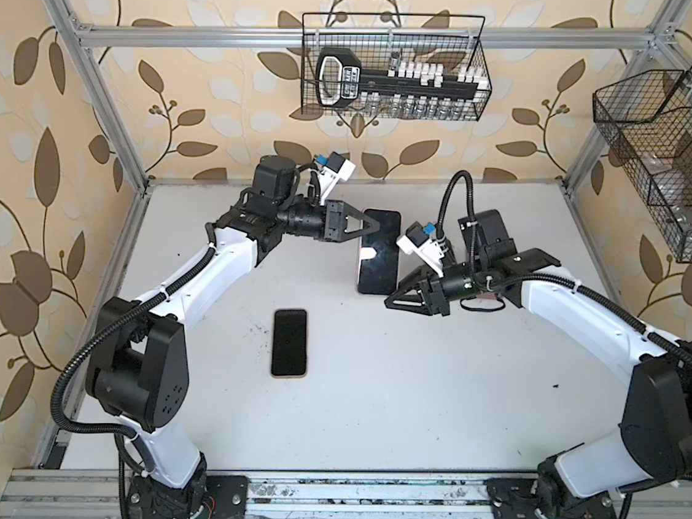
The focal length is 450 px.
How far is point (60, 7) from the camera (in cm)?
87.8
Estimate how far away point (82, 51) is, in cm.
94.8
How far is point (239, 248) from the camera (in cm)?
60.0
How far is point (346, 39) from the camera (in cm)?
92.3
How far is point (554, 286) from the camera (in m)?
0.572
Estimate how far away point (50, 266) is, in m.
0.886
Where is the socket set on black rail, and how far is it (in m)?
(429, 90), 0.852 m
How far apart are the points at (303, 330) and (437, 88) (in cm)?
54.5
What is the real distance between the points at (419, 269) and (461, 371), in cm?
27.3
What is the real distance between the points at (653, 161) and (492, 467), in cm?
62.5
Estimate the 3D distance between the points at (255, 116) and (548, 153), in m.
0.768
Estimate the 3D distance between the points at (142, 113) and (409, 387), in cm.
87.9
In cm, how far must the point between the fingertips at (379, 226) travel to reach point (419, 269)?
10.1
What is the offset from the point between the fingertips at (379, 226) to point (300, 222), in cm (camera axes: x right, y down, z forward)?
-12.9, -0.7, -4.6
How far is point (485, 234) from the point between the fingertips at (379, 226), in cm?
17.1
